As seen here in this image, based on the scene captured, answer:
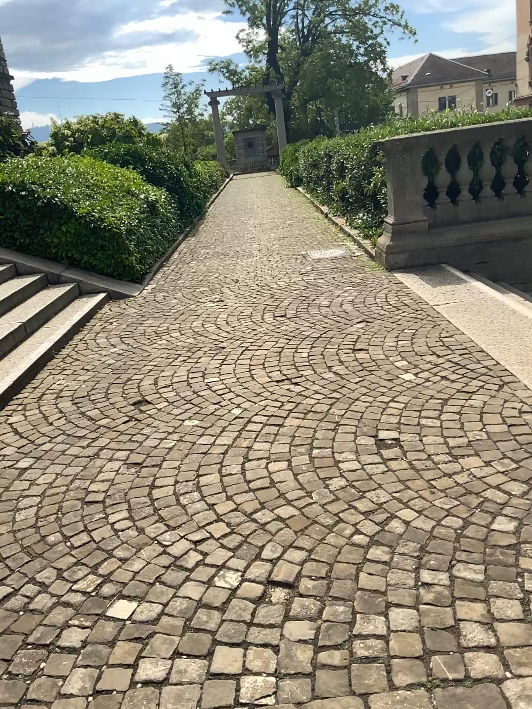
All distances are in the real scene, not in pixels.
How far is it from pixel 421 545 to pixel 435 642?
17.8 inches

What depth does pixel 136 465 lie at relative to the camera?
3061 mm

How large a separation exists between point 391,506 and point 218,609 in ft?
2.76

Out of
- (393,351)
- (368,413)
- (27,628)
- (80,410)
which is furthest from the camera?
(393,351)

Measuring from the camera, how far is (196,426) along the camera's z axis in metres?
3.42

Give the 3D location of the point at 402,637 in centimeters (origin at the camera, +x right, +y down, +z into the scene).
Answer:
(42, 88, 179)

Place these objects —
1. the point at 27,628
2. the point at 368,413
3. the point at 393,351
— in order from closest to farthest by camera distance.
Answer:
the point at 27,628 → the point at 368,413 → the point at 393,351

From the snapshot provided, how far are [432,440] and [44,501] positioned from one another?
75.7 inches

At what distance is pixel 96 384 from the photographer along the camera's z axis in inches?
172

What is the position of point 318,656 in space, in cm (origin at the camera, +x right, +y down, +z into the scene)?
(16, 92, 176)

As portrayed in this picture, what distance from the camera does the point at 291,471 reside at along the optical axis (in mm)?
2812

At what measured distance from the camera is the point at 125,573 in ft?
7.34

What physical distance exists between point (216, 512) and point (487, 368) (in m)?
2.07

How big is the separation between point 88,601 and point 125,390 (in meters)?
2.17

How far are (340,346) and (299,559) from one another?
243 centimetres

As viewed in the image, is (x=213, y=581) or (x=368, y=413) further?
(x=368, y=413)

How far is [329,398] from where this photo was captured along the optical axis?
3.56 metres

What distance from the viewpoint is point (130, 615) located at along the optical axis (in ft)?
6.65

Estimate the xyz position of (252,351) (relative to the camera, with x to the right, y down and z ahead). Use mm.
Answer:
(-98, 39, 4578)

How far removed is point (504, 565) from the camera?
2.03m

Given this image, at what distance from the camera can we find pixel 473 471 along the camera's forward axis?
2623 mm

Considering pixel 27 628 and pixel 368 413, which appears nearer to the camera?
pixel 27 628
